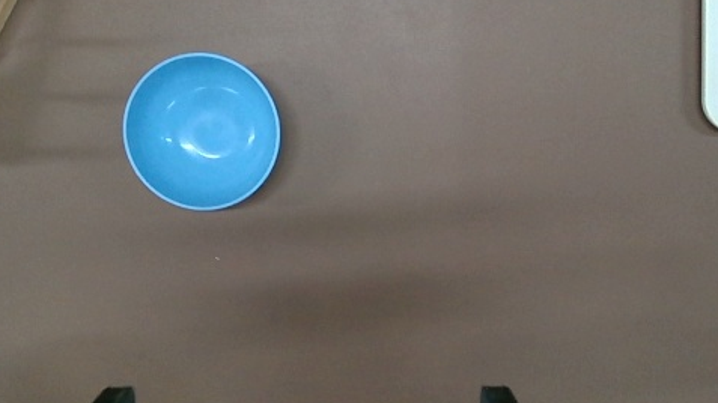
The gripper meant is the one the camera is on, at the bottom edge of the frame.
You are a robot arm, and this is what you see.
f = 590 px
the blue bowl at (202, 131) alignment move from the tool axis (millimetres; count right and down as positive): [-122, -73]
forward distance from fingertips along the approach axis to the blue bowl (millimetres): 375
